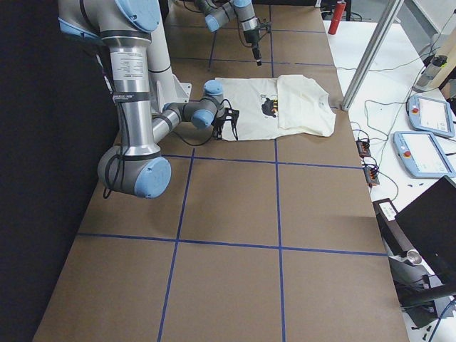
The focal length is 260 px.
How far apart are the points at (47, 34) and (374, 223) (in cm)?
136.4
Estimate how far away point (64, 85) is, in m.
0.962
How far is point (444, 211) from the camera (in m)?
0.804
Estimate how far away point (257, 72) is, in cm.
163.4
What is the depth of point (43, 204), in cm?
90.2
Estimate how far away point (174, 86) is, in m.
1.401
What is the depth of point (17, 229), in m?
0.796
